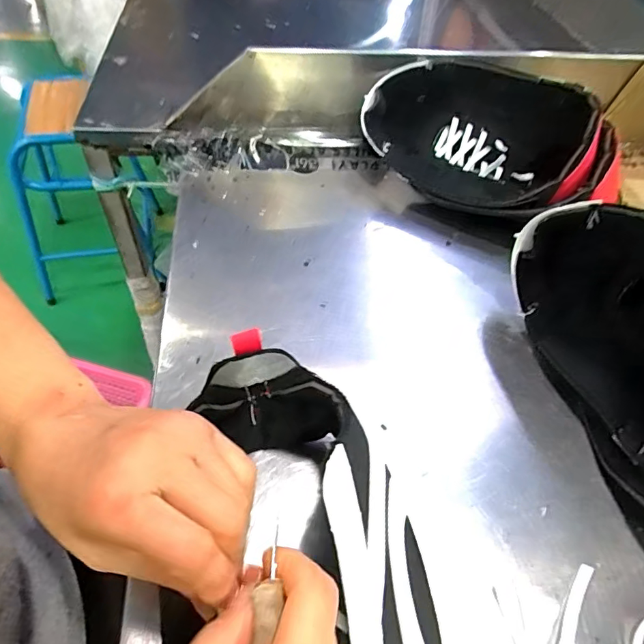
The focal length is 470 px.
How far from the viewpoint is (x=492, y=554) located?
0.29m

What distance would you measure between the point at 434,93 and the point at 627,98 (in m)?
0.25

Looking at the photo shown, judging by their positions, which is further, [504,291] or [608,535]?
[504,291]

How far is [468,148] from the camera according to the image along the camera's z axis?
530 mm

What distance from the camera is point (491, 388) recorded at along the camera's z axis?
0.37 metres

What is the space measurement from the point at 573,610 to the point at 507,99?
1.535ft

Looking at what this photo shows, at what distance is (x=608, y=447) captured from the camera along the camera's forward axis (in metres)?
0.33

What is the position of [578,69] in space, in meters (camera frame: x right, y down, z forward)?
(0.295, -0.290, 0.541)

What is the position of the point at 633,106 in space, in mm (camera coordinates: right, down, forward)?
(385, -267, 581)

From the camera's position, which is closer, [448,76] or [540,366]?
[540,366]

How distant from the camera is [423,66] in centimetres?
50.8

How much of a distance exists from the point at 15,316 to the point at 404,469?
253 mm

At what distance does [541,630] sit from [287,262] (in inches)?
13.06

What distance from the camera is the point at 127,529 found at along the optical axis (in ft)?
0.59

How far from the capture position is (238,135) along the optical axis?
55.3 centimetres

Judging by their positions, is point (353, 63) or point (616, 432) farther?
point (353, 63)

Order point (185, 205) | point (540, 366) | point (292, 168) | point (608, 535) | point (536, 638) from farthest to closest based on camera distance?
point (292, 168) → point (185, 205) → point (540, 366) → point (608, 535) → point (536, 638)

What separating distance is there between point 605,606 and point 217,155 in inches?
21.51

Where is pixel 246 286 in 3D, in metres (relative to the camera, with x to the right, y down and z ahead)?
(-0.066, -0.031, 0.414)

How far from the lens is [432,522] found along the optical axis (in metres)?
0.29

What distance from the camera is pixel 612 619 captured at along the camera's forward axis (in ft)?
0.89

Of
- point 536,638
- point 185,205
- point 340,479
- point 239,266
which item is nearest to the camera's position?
point 340,479

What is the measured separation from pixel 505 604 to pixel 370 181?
43.3 cm
